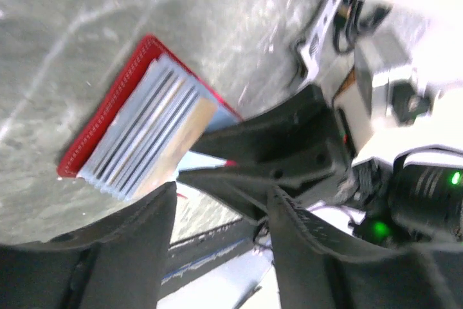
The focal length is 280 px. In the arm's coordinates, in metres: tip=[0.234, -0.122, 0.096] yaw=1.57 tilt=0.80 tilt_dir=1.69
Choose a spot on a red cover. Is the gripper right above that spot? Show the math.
Red cover: pixel (150, 48)
Going straight down, the gripper lands at: (147, 128)
Offset right in the picture ≈ 0.020 m
Offset up in the picture ≈ 0.045 m
Picture right, in the arm's axes = (cos(yaw), sin(yaw)) = (cos(1.57), sin(1.57)) = (0.001, 1.000)
Picture up, in the arm's axes = (-sin(yaw), cos(yaw)) = (-1.000, 0.001)
Move = offset right × picture right + offset up × picture up = 0.020 × (0.001, 1.000) + 0.045 × (-1.000, 0.001) = (-0.045, 0.020) m
Target = tip + move = (0.234, -0.122) + (-0.045, 0.020) = (0.189, -0.102) m
Length of the move = √((-0.045)² + 0.020²) = 0.049 m
Lined up (within 0.02 m)? 0.049 ≥ 0.02, so no
